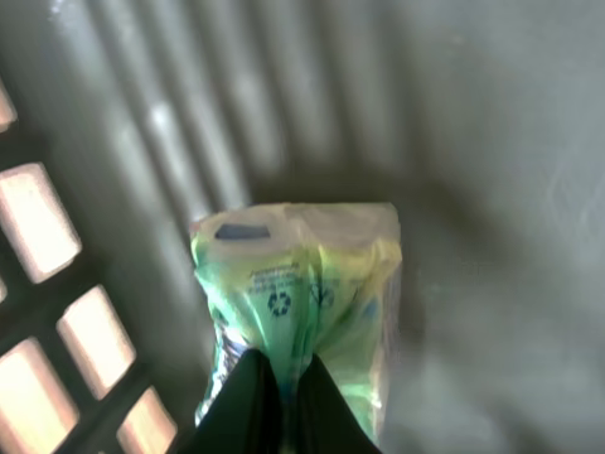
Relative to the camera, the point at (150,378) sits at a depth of 12.0 centimeters.
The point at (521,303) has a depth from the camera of 10.9 centimeters.
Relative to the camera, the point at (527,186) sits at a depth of 9.9 centimeters.
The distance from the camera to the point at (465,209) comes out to 10.3 centimeters.
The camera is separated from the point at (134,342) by 11.6 centimeters.
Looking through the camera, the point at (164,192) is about 11.3 centimeters away.
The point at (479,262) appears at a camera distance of 10.7 centimeters.
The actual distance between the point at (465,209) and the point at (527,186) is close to 1.5 centimeters.
